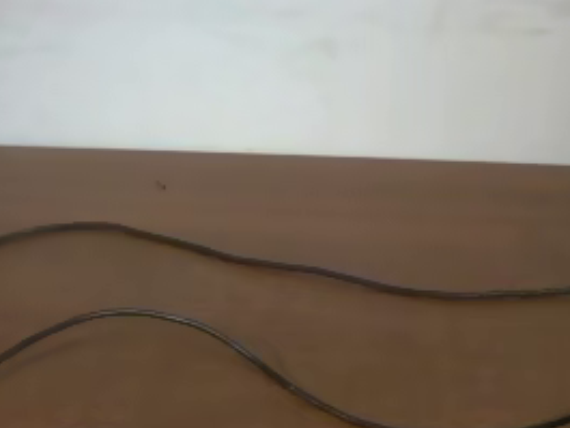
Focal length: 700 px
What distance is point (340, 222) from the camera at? 51.7cm
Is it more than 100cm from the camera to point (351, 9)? nope
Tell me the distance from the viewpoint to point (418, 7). 56.0cm
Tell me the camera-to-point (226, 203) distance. 55.5cm
